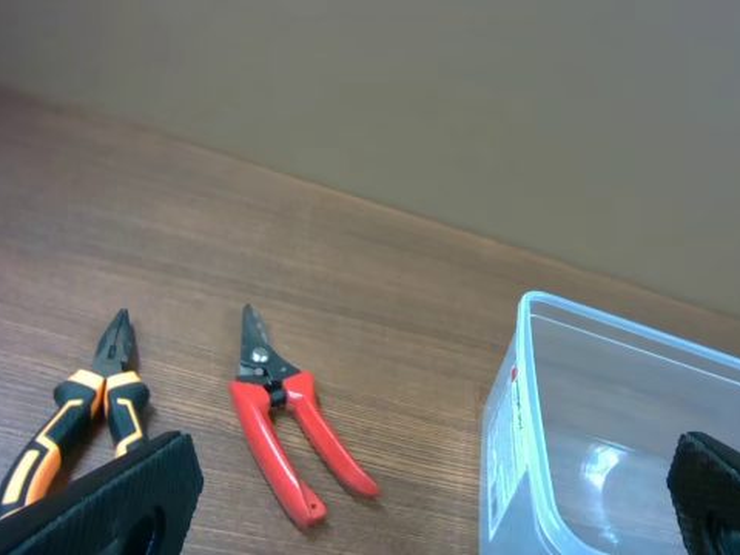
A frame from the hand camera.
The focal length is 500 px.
Someone behind the camera is looking at the yellow-handled pliers at 107,386. Which way should they turn their head to see the red-handled pliers at 272,384, right or left? right
Which side of the yellow-handled pliers at 107,386, right or left, should a spoon go if it must sit between the yellow-handled pliers at 107,386 and the red-handled pliers at 272,384 in the picture? right
